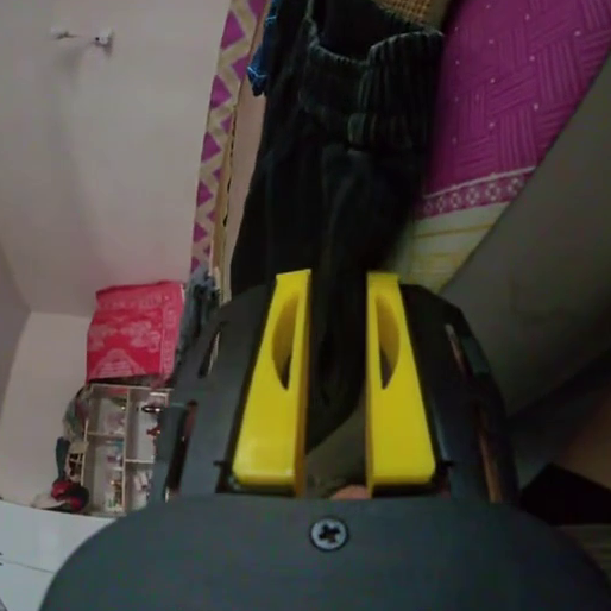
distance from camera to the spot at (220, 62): 188.4 cm
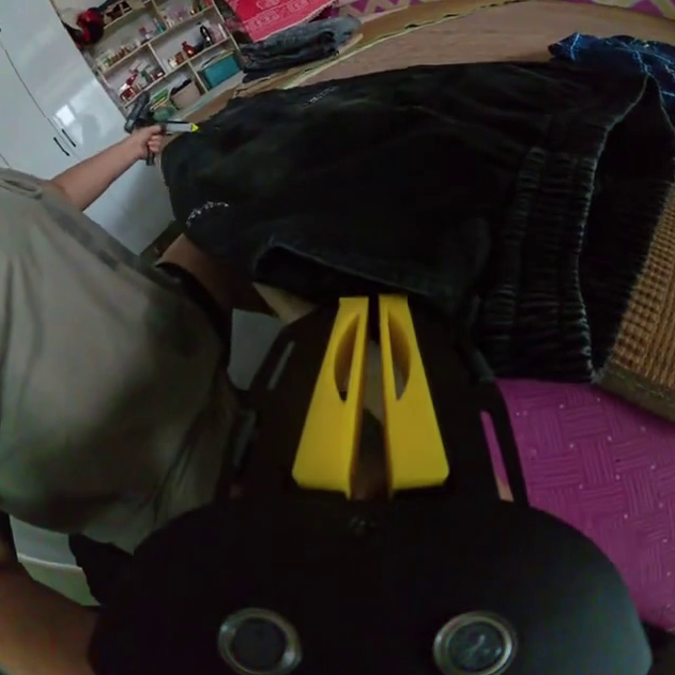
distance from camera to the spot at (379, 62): 58.9 cm
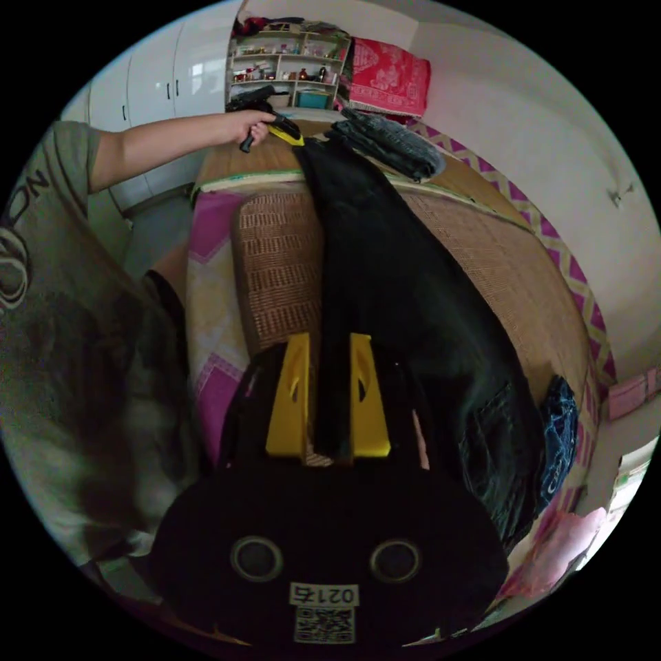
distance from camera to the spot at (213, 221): 32.2 cm
